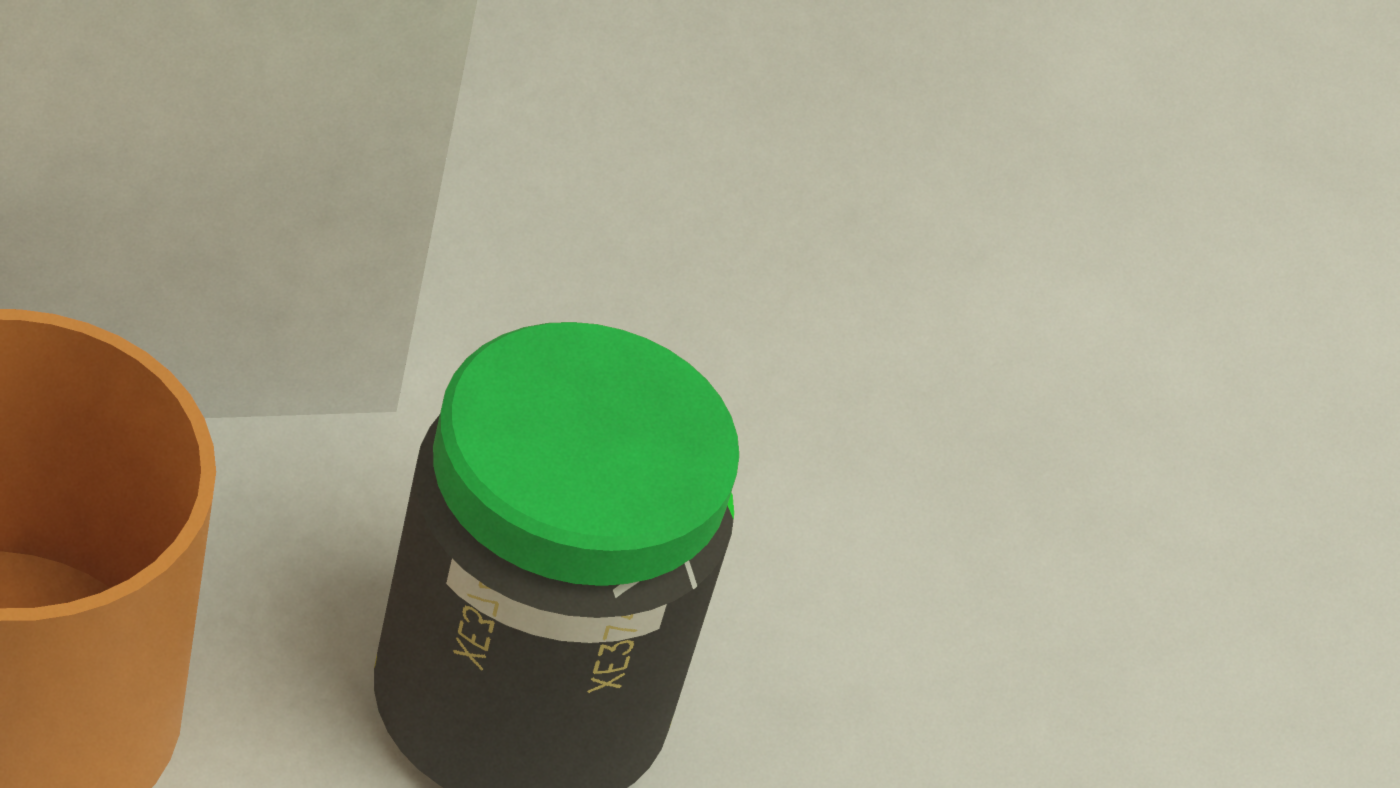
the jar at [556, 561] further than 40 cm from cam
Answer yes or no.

yes

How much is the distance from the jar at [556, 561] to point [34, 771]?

11.4 cm

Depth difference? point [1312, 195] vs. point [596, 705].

22.4 cm

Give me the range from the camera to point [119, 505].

71.0 cm

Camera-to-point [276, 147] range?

71.3 cm

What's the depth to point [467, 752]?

69.8 cm

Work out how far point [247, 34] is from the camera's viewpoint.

68.7 cm

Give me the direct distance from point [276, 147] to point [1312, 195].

32.5 cm

